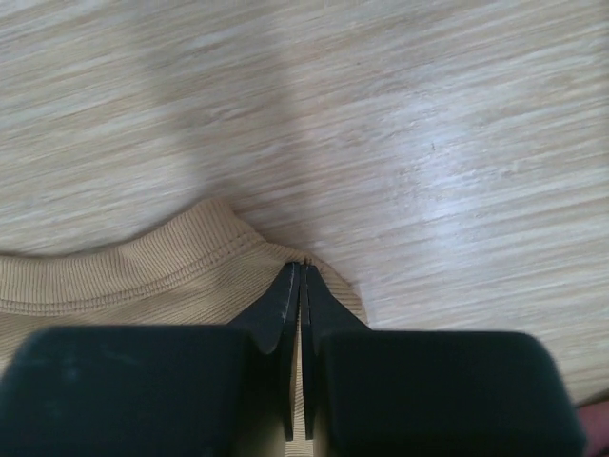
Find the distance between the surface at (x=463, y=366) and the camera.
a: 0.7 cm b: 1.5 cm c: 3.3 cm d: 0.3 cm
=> c
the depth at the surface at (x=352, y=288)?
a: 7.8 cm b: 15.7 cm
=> b
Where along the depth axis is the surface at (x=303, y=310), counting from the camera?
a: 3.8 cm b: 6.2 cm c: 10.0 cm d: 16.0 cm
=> c
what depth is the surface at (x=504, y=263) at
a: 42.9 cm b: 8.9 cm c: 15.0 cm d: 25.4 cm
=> c
